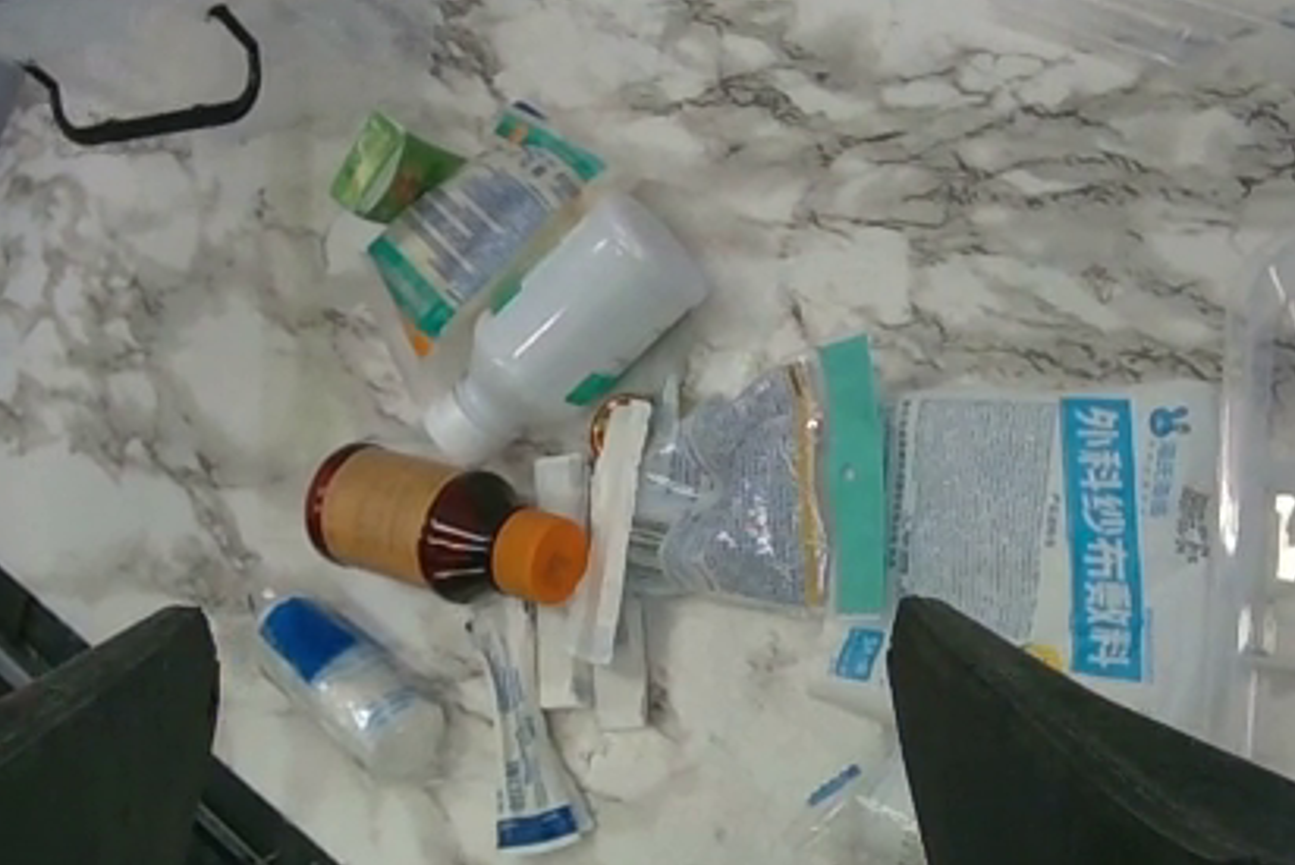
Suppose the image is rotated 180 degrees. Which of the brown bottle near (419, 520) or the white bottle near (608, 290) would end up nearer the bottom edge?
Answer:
The white bottle.
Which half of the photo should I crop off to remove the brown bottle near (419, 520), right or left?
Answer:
Left.
